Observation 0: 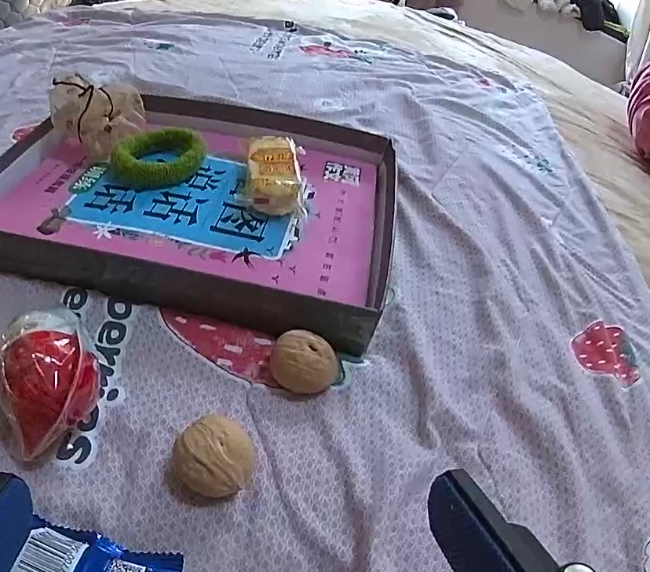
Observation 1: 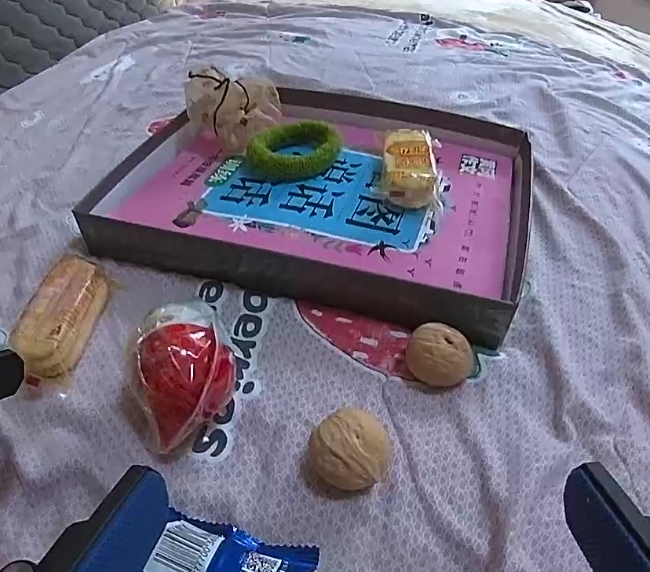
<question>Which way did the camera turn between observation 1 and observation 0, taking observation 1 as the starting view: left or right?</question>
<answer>right</answer>
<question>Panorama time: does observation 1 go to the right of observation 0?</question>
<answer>no</answer>
